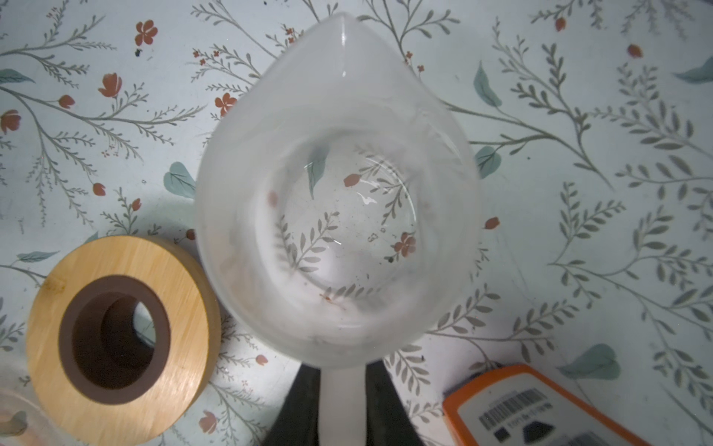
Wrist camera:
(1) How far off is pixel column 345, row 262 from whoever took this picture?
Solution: 5.9 inches
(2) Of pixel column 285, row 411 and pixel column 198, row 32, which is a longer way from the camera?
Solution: pixel column 198, row 32
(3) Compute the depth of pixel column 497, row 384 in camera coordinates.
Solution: 5.0 inches
